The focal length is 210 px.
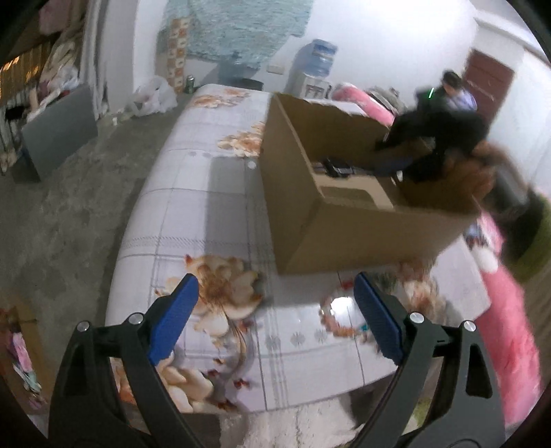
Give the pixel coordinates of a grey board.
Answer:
(59,134)

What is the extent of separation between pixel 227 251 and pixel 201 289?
5.0 cm

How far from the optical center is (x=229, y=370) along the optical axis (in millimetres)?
141

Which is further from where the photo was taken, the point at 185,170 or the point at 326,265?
the point at 185,170

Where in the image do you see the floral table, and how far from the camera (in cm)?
(207, 193), 26.0 cm

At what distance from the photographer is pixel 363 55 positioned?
154.8 cm

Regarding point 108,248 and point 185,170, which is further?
point 108,248

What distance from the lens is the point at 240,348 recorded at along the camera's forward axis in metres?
0.16

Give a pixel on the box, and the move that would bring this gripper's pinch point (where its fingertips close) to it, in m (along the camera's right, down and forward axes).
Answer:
(344,224), offset (0.050, -0.031, 0.021)

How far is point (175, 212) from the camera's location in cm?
22.8

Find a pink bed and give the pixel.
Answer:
(506,310)

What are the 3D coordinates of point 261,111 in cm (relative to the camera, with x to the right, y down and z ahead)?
(-3.8, -27.0, 48.0)

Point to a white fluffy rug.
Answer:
[309, 424]

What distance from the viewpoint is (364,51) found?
1.51 meters

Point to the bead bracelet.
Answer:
(339, 326)

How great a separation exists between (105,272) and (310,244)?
758 mm

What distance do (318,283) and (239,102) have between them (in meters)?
0.49

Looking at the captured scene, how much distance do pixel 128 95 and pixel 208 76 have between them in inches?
32.55

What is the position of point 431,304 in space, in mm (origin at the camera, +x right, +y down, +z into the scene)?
(221, 121, 224)

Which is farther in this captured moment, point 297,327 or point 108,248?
point 108,248

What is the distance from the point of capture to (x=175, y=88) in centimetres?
151.6

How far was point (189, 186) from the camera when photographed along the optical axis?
0.852ft

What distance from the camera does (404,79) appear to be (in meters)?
1.72
